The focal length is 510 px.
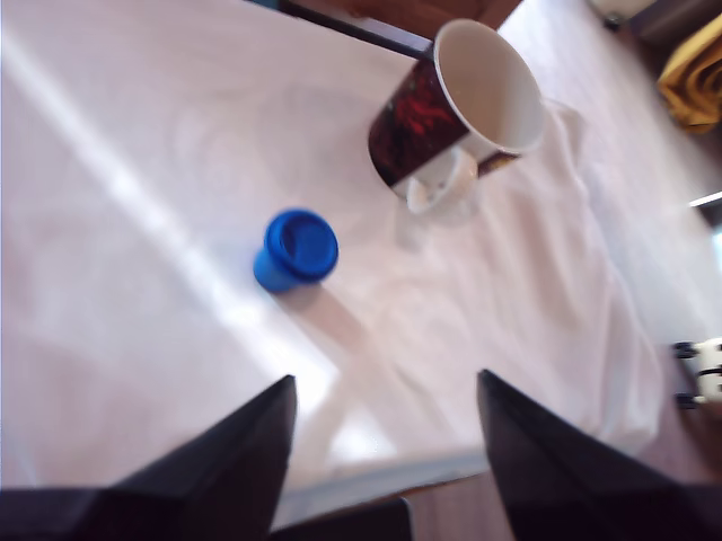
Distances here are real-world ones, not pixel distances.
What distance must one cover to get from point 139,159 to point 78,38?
0.233 ft

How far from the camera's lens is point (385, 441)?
0.926ft

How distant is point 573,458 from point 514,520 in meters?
0.029

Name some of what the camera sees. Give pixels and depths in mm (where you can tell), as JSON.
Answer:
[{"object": "blue coffee capsule", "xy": [297, 250], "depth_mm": 237}, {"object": "tablecloth", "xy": [542, 259], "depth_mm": 382}, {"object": "red coffee cup", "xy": [458, 107]}]

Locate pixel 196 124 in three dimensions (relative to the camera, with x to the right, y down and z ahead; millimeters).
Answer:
(-92, -79, 281)

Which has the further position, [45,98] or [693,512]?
[45,98]

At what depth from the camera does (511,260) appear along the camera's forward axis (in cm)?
36.9

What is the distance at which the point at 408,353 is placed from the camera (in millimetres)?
306

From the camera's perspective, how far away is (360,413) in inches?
11.03

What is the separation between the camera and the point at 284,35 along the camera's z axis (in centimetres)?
32.6

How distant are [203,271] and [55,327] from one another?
0.226 ft

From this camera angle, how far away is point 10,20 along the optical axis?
250 millimetres

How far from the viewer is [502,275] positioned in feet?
1.183

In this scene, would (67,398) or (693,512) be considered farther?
(67,398)

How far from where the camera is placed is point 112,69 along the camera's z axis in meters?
0.268

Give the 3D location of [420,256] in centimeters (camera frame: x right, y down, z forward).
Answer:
(3.6, -0.8, 33.0)

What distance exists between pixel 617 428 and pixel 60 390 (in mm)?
356
